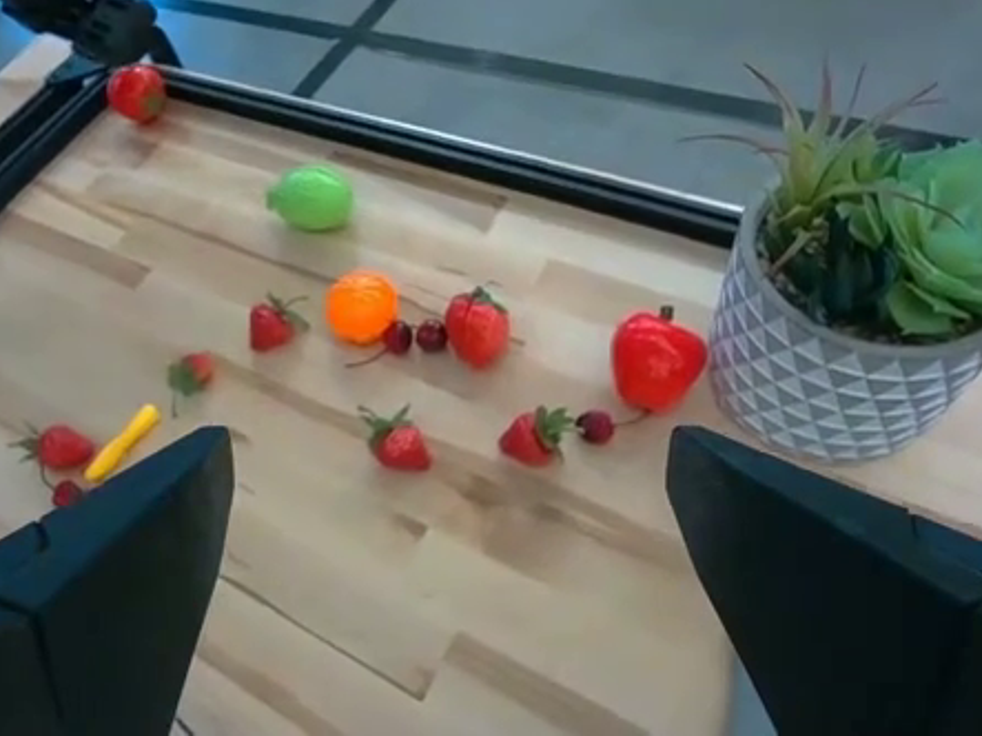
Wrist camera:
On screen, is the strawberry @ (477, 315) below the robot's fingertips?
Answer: No.
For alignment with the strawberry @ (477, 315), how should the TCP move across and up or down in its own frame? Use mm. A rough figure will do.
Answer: 38 millimeters to the right, then 101 millimeters down.
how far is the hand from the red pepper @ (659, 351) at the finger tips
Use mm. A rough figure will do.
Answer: 352 millimeters.
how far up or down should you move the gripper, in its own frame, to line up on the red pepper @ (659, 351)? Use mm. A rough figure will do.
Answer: 106 millimeters down.
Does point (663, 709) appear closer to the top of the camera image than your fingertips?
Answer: No.
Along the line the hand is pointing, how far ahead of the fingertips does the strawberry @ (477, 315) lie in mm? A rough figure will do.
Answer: 357 millimeters.
